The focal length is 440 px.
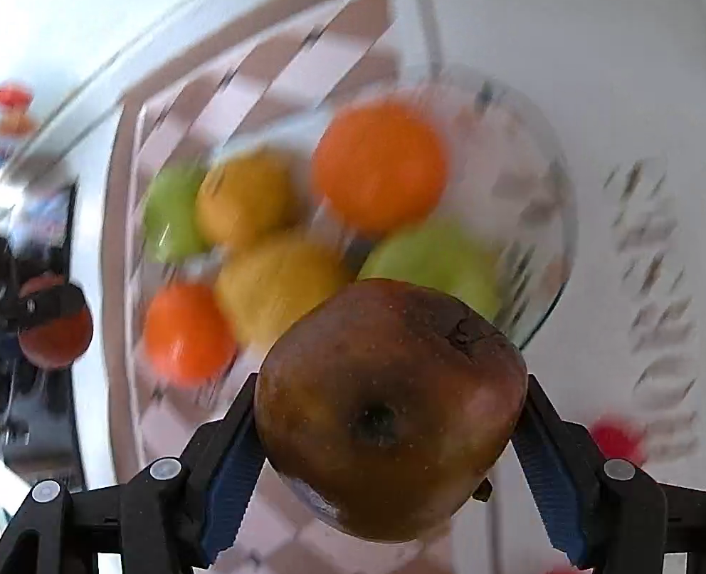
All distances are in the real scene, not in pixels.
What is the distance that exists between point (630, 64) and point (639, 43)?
16mm

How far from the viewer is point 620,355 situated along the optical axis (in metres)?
0.172

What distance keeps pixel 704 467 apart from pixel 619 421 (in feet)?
0.177

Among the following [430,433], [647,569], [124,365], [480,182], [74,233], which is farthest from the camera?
[74,233]

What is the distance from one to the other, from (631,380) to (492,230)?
97 millimetres

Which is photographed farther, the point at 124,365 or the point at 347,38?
the point at 124,365

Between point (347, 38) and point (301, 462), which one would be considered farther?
point (347, 38)

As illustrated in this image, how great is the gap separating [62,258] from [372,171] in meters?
0.422

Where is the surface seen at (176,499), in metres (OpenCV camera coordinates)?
(-0.032, 0.038, 0.068)

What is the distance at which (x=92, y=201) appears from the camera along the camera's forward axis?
0.404m

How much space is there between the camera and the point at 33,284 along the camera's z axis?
0.219 meters

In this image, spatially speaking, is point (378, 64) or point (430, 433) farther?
point (378, 64)

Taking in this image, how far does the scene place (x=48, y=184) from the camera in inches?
19.16

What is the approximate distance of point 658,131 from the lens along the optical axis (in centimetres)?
16.7

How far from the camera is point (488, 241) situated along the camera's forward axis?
19.9 centimetres

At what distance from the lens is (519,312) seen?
17.7cm

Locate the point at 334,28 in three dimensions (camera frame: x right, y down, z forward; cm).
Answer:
(-1.6, -17.8, 26.8)

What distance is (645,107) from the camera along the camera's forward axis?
0.561ft

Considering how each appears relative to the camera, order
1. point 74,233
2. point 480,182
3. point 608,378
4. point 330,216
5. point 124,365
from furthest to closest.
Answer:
point 74,233 > point 124,365 > point 330,216 > point 480,182 > point 608,378

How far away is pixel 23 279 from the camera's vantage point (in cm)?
43.2

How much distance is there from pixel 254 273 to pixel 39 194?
0.526 metres

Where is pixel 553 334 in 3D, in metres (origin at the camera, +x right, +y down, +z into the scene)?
(0.092, 0.023, 0.189)

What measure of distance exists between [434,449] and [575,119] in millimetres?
187
